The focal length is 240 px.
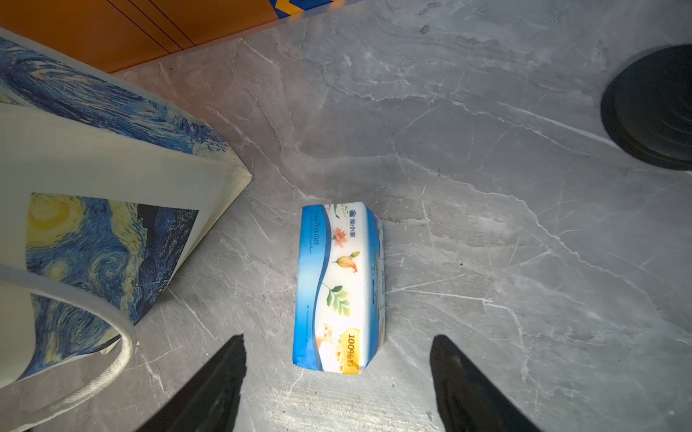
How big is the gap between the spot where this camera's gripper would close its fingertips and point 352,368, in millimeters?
114

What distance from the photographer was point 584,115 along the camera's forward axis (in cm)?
25.5

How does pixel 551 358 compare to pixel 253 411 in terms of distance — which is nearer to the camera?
pixel 551 358

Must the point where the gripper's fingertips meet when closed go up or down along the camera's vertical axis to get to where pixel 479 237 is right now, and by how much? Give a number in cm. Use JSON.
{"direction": "up", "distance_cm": 2.5}

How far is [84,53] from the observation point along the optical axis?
55.5cm

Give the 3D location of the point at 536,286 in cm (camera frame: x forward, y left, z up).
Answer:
(23.7, -19.4, -6.9)

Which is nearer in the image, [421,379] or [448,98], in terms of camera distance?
[421,379]

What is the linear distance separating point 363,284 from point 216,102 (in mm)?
414

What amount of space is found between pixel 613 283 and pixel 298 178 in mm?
350

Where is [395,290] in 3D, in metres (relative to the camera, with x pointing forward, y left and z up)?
(0.276, -0.065, -0.084)

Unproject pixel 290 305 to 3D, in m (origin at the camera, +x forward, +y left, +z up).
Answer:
(0.311, 0.062, -0.112)

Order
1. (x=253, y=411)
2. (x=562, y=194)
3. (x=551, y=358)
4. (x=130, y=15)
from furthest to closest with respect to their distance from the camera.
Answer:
(x=130, y=15), (x=253, y=411), (x=562, y=194), (x=551, y=358)

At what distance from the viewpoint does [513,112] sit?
277 millimetres

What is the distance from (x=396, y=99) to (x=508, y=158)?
0.498ft

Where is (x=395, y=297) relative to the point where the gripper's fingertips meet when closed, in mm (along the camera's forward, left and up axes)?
(180, -64, -41)

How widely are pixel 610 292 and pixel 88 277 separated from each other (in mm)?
500

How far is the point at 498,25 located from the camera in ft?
0.996

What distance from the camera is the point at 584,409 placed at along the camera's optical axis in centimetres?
21.0

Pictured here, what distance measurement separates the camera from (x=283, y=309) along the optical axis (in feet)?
1.028

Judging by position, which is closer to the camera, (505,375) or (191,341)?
(505,375)

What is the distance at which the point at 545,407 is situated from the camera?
0.218m

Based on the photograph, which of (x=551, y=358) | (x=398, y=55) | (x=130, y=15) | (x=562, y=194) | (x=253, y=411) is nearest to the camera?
(x=551, y=358)

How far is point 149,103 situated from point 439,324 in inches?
16.70

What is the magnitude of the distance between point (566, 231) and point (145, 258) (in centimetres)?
46.1

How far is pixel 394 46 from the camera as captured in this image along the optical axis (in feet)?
1.131

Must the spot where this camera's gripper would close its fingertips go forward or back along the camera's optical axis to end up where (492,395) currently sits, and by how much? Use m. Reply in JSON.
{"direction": "back", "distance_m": 0.030}

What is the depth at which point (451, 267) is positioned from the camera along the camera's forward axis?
26.4 centimetres
